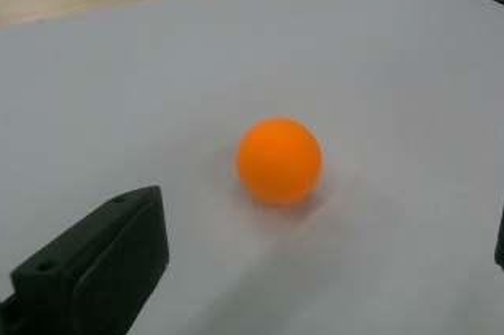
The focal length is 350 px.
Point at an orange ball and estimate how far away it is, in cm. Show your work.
Position in the image: (278, 158)
Edge pixels: (236, 161), (321, 161)
Apparent size = 321 - 236 = 85 px
Physical size: about 3.8 cm
Depth = focal length * physical size / apparent size = 350 * 3.8 / 85 = 15.6 cm
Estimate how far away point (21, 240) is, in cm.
14.2
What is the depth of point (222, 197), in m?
0.17
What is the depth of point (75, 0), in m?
0.29
